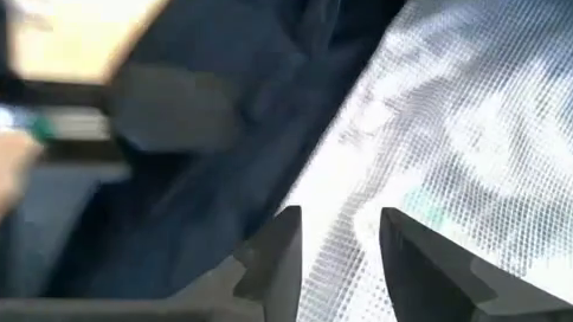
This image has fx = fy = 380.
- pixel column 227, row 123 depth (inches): 5.3
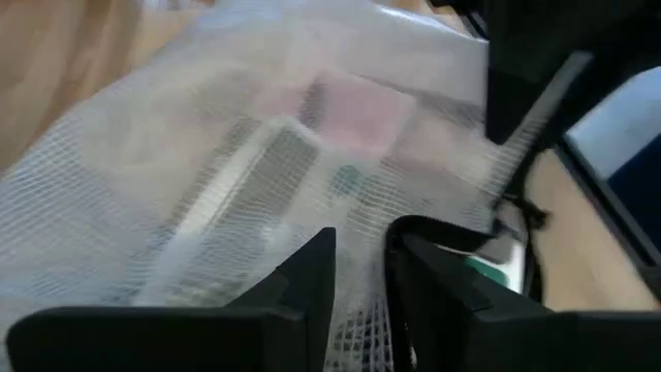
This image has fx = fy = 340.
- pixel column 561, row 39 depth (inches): 5.3
